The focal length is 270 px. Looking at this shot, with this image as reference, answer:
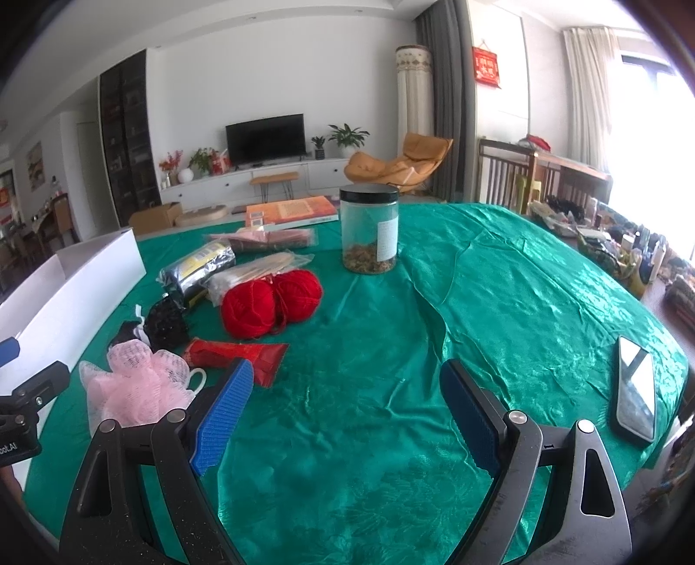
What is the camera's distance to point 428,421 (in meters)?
0.185

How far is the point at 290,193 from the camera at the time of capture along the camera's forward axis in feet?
8.830

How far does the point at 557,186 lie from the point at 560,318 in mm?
3222

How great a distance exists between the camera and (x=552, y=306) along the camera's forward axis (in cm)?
28.8

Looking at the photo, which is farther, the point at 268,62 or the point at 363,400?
the point at 268,62

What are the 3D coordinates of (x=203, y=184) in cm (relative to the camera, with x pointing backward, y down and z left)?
(-255.3, -115.6, 158.2)

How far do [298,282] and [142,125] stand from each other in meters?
3.504

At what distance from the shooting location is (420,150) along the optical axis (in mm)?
2122

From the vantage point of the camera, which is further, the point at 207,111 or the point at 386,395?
the point at 207,111

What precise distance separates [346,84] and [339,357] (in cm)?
309.7

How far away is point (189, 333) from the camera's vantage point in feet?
0.934

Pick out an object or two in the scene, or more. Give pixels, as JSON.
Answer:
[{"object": "dark smartphone", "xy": [634, 399]}]

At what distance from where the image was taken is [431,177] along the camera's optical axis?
2576 millimetres

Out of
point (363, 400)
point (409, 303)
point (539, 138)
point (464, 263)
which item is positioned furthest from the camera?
point (539, 138)

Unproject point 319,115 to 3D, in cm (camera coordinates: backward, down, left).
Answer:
(-249.2, -188.1, 27.0)

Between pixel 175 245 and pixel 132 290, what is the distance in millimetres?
190

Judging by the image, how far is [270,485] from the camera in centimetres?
14.5

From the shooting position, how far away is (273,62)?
2082mm
